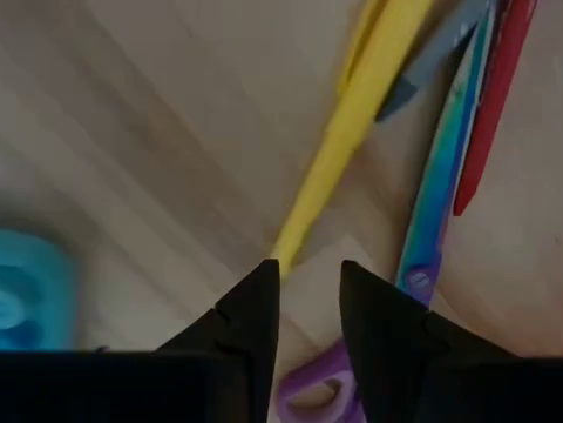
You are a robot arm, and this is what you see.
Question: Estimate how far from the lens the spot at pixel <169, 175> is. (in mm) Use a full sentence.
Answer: The spot at pixel <169, 175> sits 126 millimeters from the camera.

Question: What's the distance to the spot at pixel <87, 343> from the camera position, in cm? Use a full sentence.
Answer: The camera sees the spot at pixel <87, 343> at a depth of 15.3 centimeters.

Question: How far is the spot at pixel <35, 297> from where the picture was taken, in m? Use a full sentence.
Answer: The camera is separated from the spot at pixel <35, 297> by 0.118 meters.

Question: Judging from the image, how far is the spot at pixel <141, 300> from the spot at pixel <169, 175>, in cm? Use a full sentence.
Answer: Measured in 3D, the distance from the spot at pixel <141, 300> to the spot at pixel <169, 175> is 5.3 centimeters.

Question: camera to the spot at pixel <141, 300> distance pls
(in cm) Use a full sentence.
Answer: In this image, the depth of the spot at pixel <141, 300> is roughly 14.6 centimeters.

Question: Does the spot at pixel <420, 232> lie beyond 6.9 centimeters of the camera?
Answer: yes

